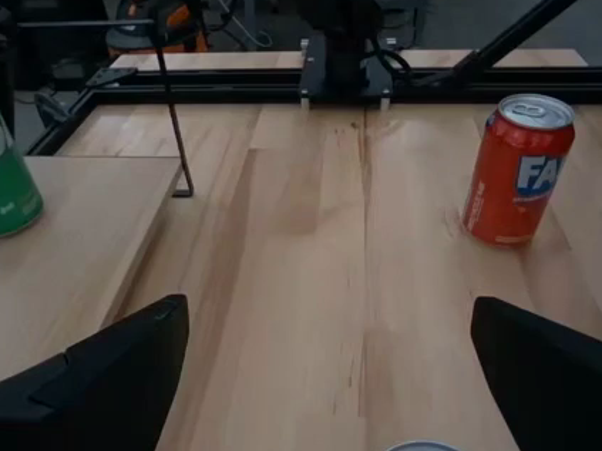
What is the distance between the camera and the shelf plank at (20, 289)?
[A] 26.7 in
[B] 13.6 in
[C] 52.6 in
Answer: B
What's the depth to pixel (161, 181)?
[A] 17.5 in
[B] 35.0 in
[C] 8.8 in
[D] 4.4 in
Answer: A
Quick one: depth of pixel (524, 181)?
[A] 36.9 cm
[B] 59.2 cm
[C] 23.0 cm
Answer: A
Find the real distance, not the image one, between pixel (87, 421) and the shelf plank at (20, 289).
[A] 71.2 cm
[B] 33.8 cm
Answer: B
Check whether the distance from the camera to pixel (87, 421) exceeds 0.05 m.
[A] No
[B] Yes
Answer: B
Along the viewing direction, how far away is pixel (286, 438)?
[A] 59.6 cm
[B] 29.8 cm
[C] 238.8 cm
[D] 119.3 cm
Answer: B
